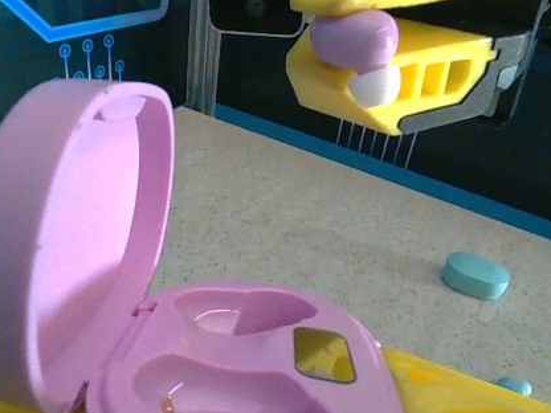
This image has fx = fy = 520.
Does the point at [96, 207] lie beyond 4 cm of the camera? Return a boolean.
True
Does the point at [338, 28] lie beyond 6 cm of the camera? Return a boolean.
True
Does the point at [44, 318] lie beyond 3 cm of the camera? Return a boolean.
True
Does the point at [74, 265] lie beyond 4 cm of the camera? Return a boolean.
True
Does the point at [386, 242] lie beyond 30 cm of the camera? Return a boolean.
True
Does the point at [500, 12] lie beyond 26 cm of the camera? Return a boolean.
False
